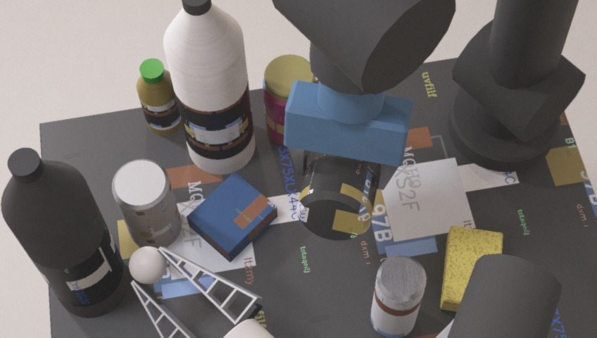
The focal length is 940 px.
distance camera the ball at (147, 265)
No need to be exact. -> 0.98 meters
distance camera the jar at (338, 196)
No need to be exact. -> 0.92 meters
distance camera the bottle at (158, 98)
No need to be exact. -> 1.17 meters
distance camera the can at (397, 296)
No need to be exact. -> 0.99 meters
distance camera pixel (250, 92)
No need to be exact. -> 1.27 meters
